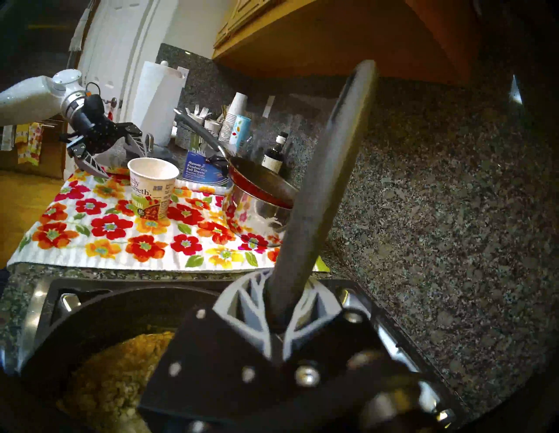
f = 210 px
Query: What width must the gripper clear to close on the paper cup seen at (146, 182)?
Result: Approx. 7.1cm.
